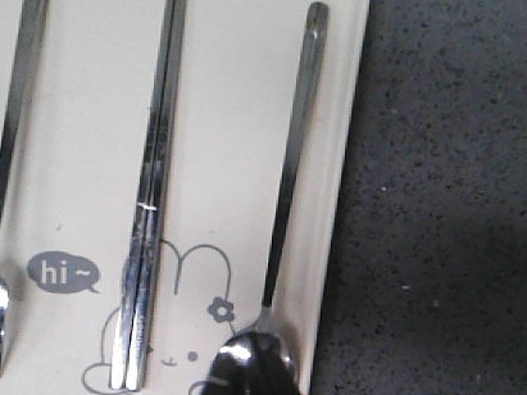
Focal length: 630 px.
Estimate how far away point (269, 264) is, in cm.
27.3
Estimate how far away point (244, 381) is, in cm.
10.2
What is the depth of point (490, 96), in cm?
27.2
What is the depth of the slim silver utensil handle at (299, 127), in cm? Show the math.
Actual span ≈ 13.3 cm
Opposite edges: (269, 306), (320, 3)
Apparent span = √((320 - 269)² + (306 - 3)²) = 307 px
Distance from the camera = focal length · actual span / apparent span = 630 · 13.3 / 307 = 27.3 cm
